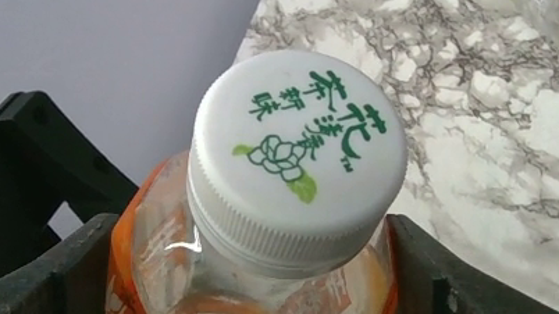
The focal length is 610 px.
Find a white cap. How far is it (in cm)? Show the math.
Location: (298, 153)
Edge pixels: (234, 258), (348, 65)
Size in pixels = √((348 - 234)² + (258 - 65)²) = 224 px
Real size ≈ 3.6 cm
Depth = focal length · real size / size in pixels = 610 · 3.6 / 224 = 9.8 cm
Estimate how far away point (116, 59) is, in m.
0.737
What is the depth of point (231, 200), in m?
0.085
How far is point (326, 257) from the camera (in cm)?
9.0
